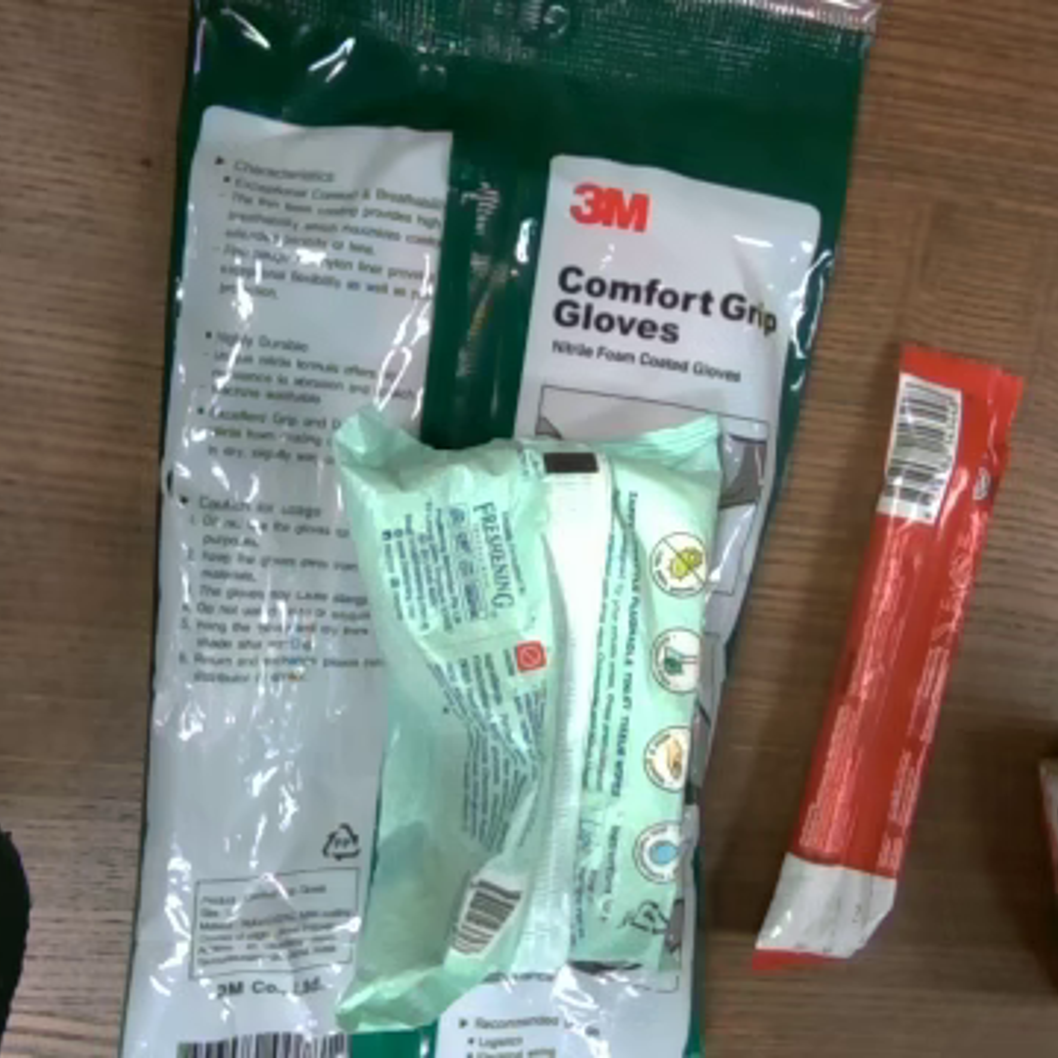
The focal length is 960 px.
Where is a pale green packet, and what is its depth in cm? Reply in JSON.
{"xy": [527, 539], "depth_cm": 18.0}
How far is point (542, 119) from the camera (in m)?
0.20
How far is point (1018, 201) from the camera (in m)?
0.22
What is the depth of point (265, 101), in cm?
18.8
